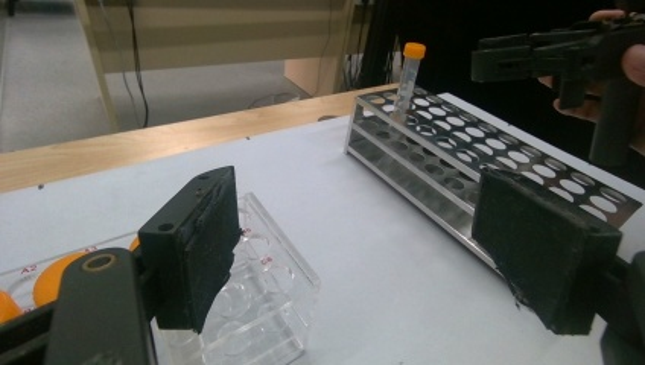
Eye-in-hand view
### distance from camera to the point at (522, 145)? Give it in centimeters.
About 31.1 centimeters

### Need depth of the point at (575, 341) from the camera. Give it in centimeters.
About 23.7 centimeters

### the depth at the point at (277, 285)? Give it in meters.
About 0.164 meters

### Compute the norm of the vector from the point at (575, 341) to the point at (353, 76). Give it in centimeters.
About 181.2 centimeters

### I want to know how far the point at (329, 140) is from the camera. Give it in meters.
About 0.412 meters

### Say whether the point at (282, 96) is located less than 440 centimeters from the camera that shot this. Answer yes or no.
Yes

